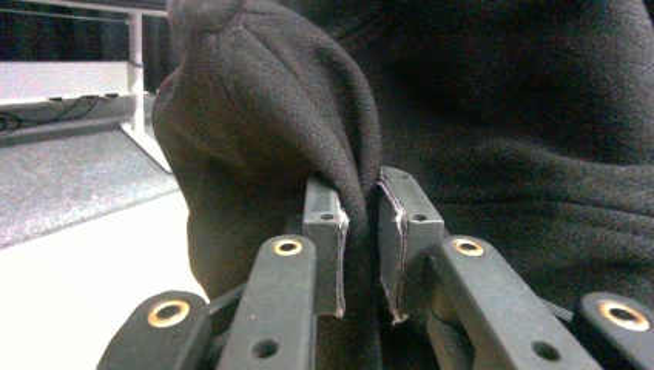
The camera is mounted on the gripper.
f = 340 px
**Question:** How much greater is the camera distance to the point at (53, 93) than to the point at (76, 253)? (Unit: metres) Leave out the unit.
**Answer:** 0.315

**Question:** How much greater is the camera distance to the point at (159, 202) than to the point at (111, 245)? (Unit: metres) Leave out the unit.
**Answer:** 0.244

**Question:** How much greater is the camera distance to the point at (84, 67) than to the point at (16, 205)? (Unit: metres) Leave out the unit.
**Answer:** 0.282

